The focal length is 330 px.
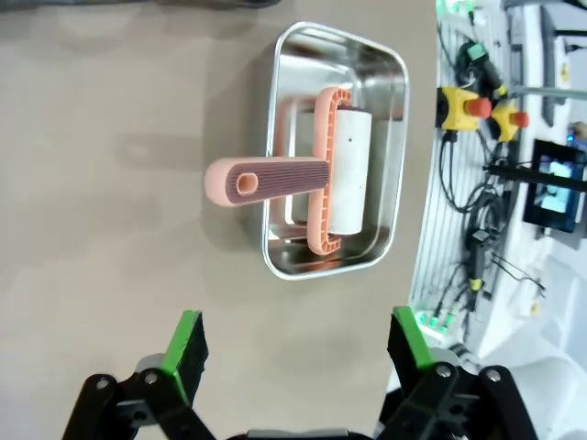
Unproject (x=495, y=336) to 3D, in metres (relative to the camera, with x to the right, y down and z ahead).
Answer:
(0.683, 0.374, 0.928)

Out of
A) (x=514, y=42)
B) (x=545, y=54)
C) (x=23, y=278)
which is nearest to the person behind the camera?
(x=23, y=278)

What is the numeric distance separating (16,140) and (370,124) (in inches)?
10.65

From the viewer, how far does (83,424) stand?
70 millimetres

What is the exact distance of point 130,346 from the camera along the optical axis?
0.24 metres

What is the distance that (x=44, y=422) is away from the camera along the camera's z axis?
0.21m

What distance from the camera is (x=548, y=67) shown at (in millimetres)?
747

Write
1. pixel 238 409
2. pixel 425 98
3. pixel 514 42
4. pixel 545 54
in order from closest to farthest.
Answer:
pixel 238 409, pixel 425 98, pixel 514 42, pixel 545 54

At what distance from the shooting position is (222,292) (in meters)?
0.28

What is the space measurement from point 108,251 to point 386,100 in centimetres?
25.8

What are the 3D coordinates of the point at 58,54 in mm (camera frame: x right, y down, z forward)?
(-161, -118, 167)

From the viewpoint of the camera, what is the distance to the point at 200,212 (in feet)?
0.82

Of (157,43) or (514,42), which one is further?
(514,42)

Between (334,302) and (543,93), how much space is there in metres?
0.81

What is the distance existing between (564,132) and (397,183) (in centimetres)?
121.4

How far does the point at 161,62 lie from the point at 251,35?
0.08m

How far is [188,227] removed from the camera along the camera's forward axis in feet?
0.82

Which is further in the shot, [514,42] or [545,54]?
[545,54]

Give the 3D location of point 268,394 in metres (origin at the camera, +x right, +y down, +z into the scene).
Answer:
(-0.026, 0.187, 0.334)

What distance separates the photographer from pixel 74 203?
200 millimetres

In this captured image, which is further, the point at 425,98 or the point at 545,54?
the point at 545,54

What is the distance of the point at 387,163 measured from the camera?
0.919 ft

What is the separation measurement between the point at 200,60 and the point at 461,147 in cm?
60.3
